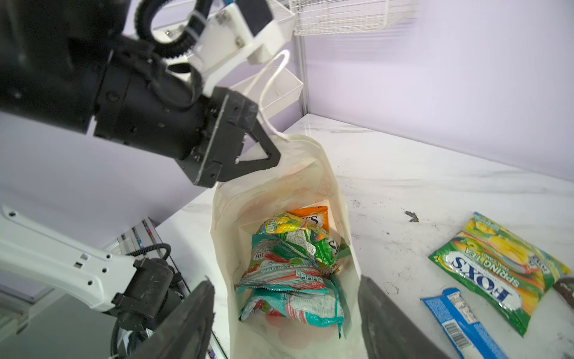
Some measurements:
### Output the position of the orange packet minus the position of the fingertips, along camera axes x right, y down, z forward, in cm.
(6.4, 2.7, 32.3)

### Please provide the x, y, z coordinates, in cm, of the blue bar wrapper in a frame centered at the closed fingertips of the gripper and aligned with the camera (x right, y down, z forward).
(26.9, 16.9, 19.9)

